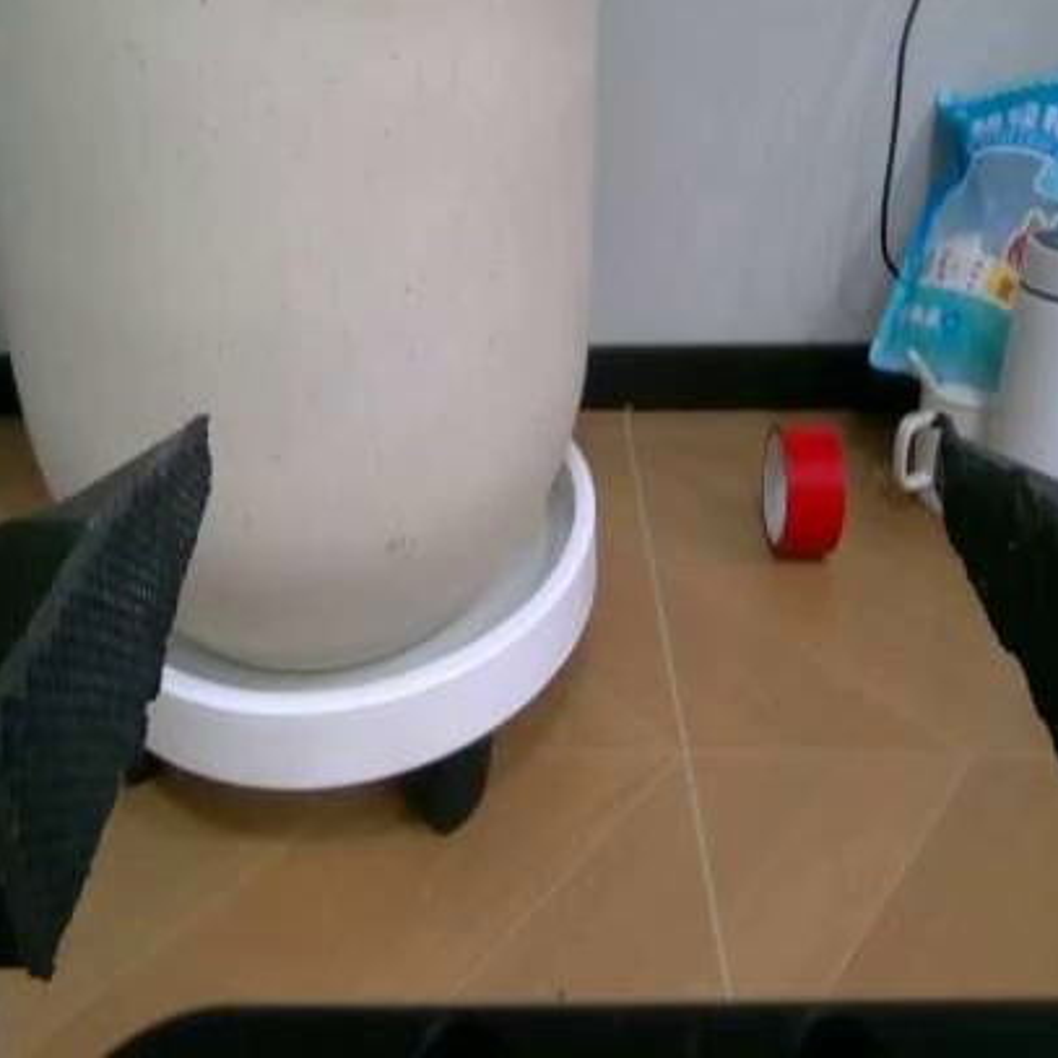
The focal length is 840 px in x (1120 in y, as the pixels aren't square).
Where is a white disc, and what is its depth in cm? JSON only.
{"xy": [224, 721], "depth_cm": 49.4}
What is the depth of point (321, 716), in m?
0.489
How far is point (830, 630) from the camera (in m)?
0.693
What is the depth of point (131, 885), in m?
0.536
